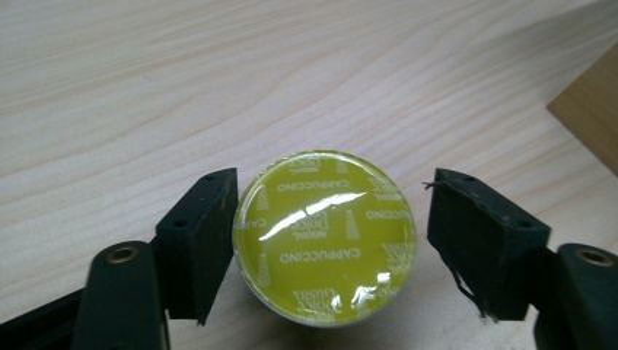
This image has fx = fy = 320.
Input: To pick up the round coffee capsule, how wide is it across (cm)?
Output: approximately 4.3 cm
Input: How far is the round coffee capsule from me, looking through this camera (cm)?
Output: approximately 7.6 cm
